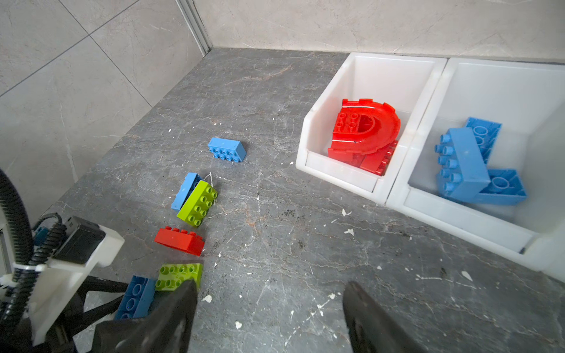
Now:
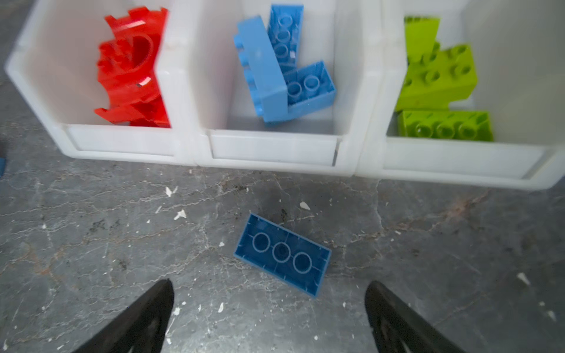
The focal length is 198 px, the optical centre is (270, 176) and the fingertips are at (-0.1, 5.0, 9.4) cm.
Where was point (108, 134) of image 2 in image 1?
[333, 164]
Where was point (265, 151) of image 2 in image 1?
[452, 217]
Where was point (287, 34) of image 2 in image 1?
[481, 141]
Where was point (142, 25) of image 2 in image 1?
[366, 109]
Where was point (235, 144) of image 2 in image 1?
[426, 203]
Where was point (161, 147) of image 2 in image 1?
[364, 184]
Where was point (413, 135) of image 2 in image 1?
out of view
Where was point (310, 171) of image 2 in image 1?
[491, 248]
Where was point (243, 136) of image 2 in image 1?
[437, 200]
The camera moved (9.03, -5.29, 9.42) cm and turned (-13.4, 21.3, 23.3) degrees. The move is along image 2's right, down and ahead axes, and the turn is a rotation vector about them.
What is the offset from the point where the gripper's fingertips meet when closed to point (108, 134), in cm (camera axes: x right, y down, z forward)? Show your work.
In image 1: (333, 164)
Lens distortion: small
Corrected for the turn = (333, 164) rotated by (13.4, -21.3, -23.3) degrees = (241, 108)
Disparity in x = 241 - 108 = 133 px
Pixels from centre = 241 - 270 = -29 px
Depth = (focal length * move right - pixels from centre * move ahead) / disparity = (198 * 9.03 - (-29) * 9.42) / 133 = (1787.94 - (-273.18)) / 133 = 2061.12 / 133 = 15.5 cm
Right of the camera: about -12.7 cm
Down from the camera: about -3.1 cm
Offset = (right, down, depth) - fingertips = (-12.7, -3.1, 15.5) - (-0.1, 5.0, 9.4) = (-12.6, -8.1, 6.1) cm
Would closing now pinch that exact spot? no
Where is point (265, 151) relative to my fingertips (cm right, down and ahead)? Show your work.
In image 1: (452, 217)
Lens distortion: small
Corrected for the turn = (452, 217) rotated by (13.4, -21.3, -23.3) degrees = (343, 120)
Disparity in x = 343 - 265 = 78 px
Pixels from centre = 343 - 270 = 73 px
Depth = (focal length * move right - pixels from centre * move ahead) / disparity = (198 * 9.03 - 73 * 9.42) / 78 = (1787.94 - 687.66) / 78 = 1100.28 / 78 = 14.1 cm
Right of the camera: about -0.4 cm
Down from the camera: about -1.6 cm
Offset = (right, down, depth) - fingertips = (-0.4, -1.6, 14.1) - (-0.1, 5.0, 9.4) = (-0.3, -6.6, 4.7) cm
Would closing now pinch that exact spot? no
